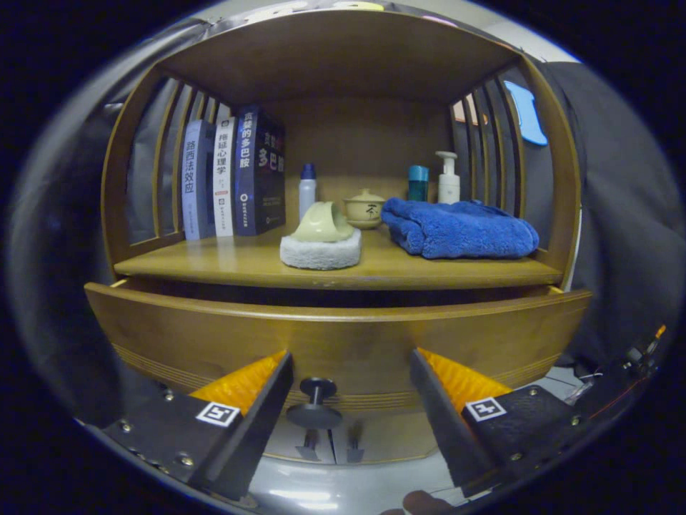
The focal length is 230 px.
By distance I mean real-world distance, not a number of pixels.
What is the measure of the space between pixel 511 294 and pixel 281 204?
46.0 centimetres

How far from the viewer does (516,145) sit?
22.9 cm

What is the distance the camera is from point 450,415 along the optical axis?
64 mm

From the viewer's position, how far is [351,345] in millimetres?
135

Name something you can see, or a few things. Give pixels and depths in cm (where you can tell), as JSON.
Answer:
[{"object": "white sponge", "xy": [320, 254], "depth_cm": 19.5}, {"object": "wooden drawer", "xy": [347, 335], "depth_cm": 13.4}, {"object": "dark round knob", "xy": [314, 404]}, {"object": "lidded cup", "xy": [364, 207], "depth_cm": 40.2}, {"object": "folded blue towel", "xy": [461, 229], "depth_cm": 21.0}]

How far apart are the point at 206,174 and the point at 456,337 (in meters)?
0.443

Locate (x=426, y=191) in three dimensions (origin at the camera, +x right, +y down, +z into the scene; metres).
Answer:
(0.160, -0.149, 0.418)

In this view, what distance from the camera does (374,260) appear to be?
0.738 feet

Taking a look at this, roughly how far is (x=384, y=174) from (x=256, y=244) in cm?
34.3

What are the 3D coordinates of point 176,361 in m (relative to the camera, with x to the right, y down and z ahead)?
(-0.144, 0.099, 0.142)

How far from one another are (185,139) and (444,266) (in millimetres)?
459

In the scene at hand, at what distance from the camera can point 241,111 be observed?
305 mm

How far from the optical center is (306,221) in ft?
0.698

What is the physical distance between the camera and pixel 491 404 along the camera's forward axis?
0.060 metres

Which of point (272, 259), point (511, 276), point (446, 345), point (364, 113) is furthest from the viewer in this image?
point (364, 113)

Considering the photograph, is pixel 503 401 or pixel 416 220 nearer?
pixel 503 401

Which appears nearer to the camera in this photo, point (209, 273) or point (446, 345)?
point (446, 345)

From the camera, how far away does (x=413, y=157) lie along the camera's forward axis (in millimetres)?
475
